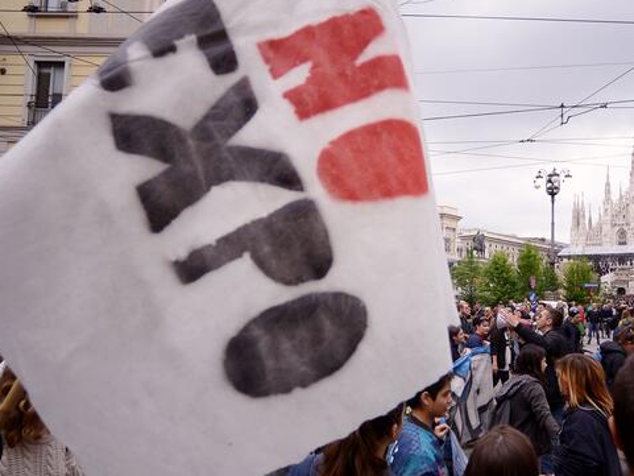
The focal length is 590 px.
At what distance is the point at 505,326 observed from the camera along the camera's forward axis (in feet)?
32.5

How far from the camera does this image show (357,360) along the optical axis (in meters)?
1.44

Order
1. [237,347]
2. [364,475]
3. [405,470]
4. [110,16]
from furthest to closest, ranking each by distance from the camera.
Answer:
[110,16]
[405,470]
[364,475]
[237,347]

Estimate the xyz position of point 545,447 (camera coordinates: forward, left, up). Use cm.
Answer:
(419, -170, -157)

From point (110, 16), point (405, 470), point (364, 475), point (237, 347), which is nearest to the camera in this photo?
point (237, 347)

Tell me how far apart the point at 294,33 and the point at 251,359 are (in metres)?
0.91

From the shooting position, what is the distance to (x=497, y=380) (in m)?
9.80

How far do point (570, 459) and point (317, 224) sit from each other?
2368 millimetres

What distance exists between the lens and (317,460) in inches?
89.4

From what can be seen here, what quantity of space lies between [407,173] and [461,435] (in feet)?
14.5

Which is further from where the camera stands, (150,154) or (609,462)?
(609,462)

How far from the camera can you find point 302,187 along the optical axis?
159 centimetres

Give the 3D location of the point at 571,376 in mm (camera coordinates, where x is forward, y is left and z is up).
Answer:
(3380, -1533, -838)

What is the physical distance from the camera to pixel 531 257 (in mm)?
46075

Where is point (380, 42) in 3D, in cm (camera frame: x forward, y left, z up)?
(171, -19, 57)

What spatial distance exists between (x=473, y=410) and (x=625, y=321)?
7547 millimetres

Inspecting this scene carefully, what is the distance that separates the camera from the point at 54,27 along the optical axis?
58.4ft

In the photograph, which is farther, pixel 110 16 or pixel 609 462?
pixel 110 16

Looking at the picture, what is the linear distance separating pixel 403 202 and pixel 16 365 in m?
0.98

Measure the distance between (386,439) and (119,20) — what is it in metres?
17.9

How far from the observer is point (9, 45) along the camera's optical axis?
1814 centimetres

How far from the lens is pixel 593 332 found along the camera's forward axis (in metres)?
25.9

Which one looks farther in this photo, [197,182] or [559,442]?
[559,442]
